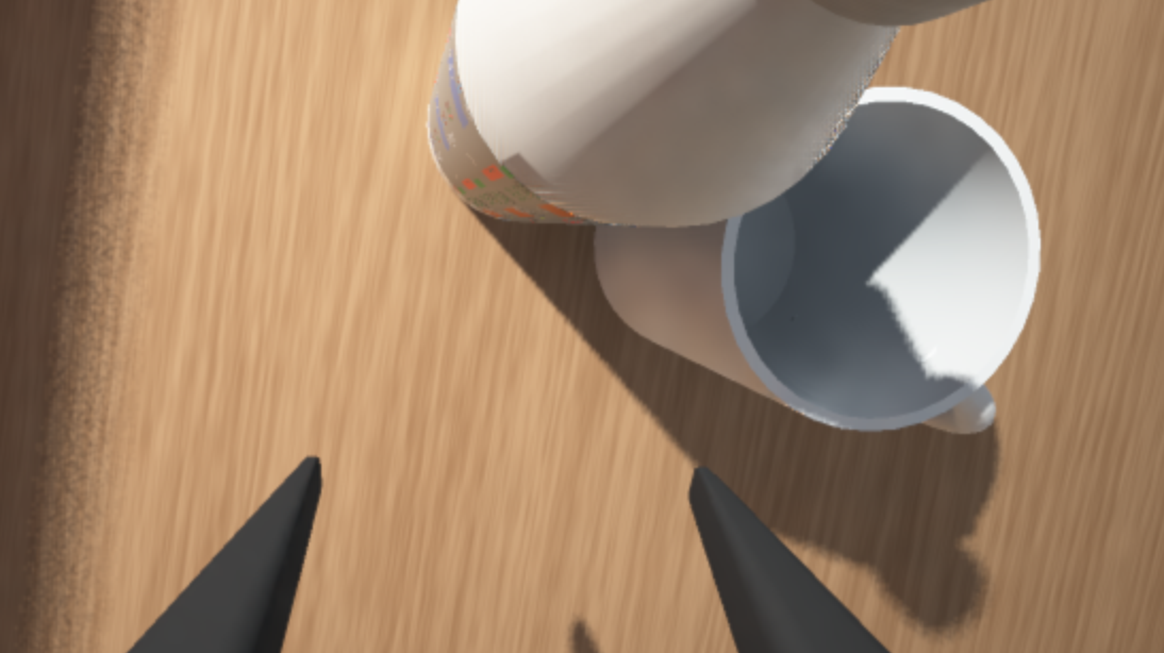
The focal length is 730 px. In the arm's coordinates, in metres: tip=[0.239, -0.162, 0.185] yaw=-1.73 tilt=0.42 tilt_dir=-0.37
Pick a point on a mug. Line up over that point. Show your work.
Mug: at (854, 273)
Going straight down, the gripper lands at: (456, 356)
Error right in the image ≈ 0.126 m
Error up in the image ≈ 0.038 m
Image right, in the arm's axes = (cos(yaw), sin(yaw)) = (cos(-1.73), sin(-1.73)) = (-0.159, -0.987)
Image up, in the arm's axes = (-sin(yaw), cos(yaw)) = (0.987, -0.159)
Move = error right × image right + error up × image up = 0.126 × (-0.159, -0.987) + 0.038 × (0.987, -0.159) = (0.017, -0.130) m
Target = tip + move = (0.239, -0.162) + (0.017, -0.130) = (0.256, -0.292) m
Length of the move = √(0.017² + (-0.130)²) = 0.131 m
Already lined up (within 0.02 m)? 0.131 ≥ 0.02, so no
